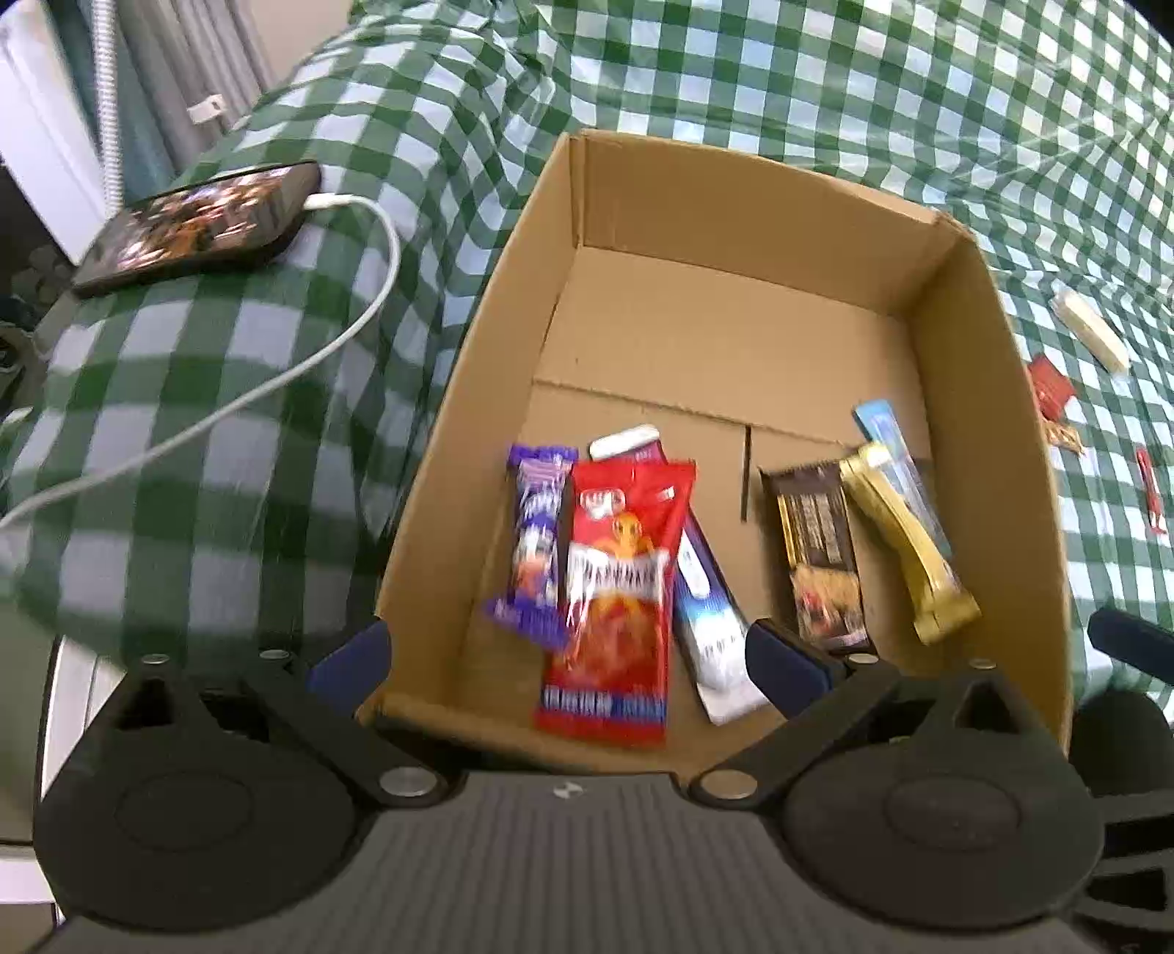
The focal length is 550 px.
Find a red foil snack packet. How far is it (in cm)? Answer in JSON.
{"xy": [605, 690], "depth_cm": 23.7}
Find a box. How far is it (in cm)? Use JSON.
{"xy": [723, 299], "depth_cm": 35.6}
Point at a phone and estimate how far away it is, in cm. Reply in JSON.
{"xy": [234, 220], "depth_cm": 20.8}
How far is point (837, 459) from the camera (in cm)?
30.4
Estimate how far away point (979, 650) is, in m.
0.21
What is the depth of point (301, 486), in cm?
22.5
